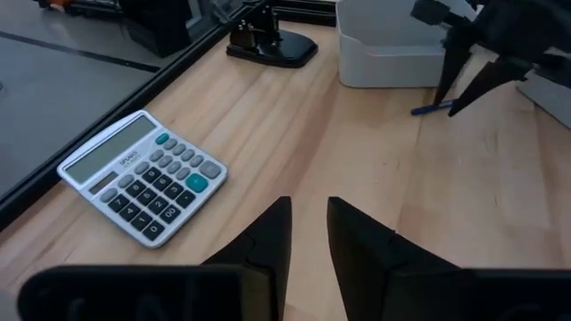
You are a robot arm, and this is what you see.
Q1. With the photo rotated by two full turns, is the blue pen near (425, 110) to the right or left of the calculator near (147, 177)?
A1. Right.

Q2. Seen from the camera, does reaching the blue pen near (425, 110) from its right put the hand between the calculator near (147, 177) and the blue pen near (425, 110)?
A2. No.

